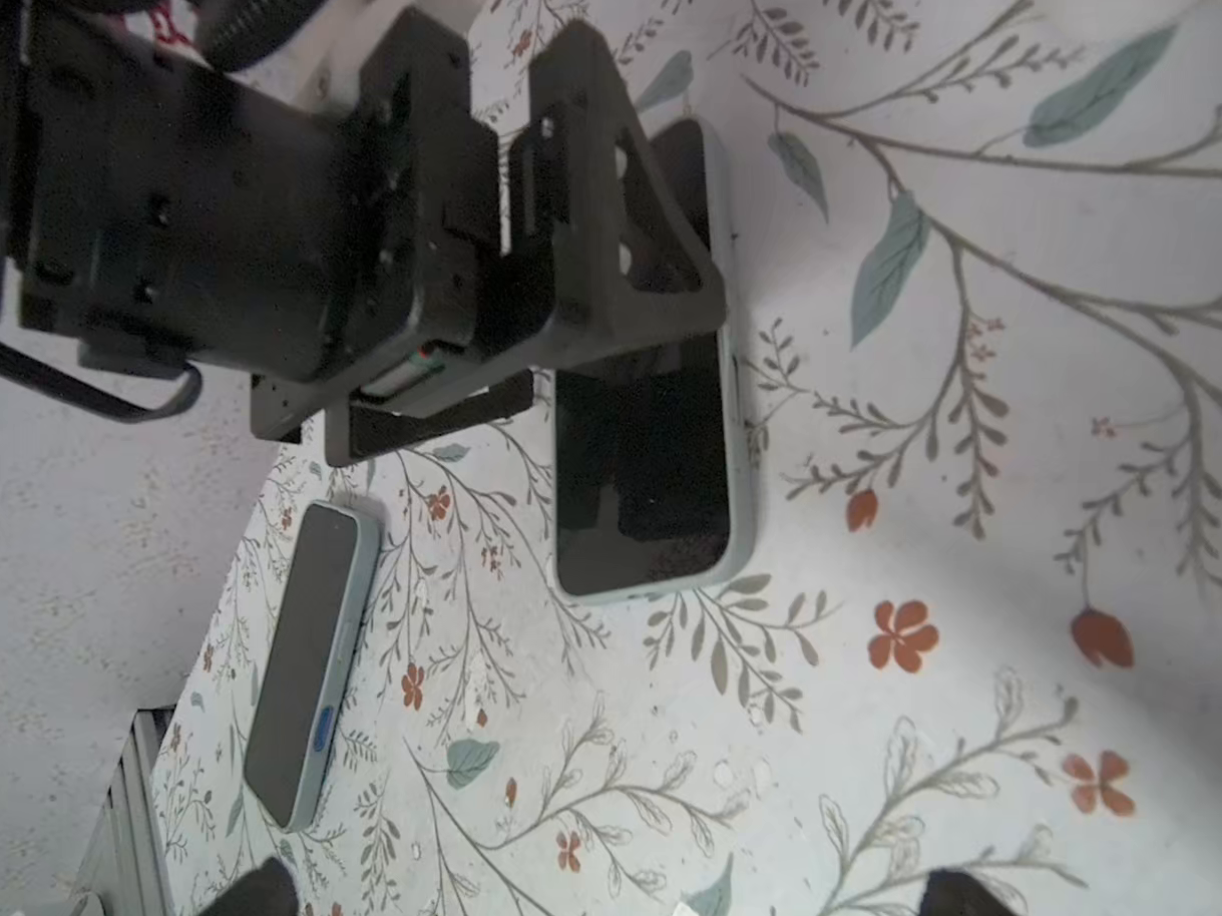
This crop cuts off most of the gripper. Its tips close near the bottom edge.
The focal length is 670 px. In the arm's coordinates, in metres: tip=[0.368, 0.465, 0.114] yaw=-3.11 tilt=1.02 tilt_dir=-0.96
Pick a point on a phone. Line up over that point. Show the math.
Phone: pixel (333, 562)
Spot straight below the gripper: (868, 864)
Gap right in the image ≈ -0.253 m
Gap up in the image ≈ 0.112 m
Image right, in the arm's axes = (cos(yaw), sin(yaw)) = (cos(-3.11), sin(-3.11)) = (-1.000, -0.032)
Image up, in the arm's axes = (-sin(yaw), cos(yaw)) = (0.032, -1.000)
Move = gap right × image right + gap up × image up = -0.253 × (-1.000, -0.032) + 0.112 × (0.032, -1.000) = (0.257, -0.104) m
Goal = tip + move = (0.368, 0.465) + (0.257, -0.104) = (0.625, 0.361) m
Distance to move = √(0.257² + (-0.104)²) = 0.277 m
Already lined up (within 0.02 m)? 0.277 ≥ 0.02, so no
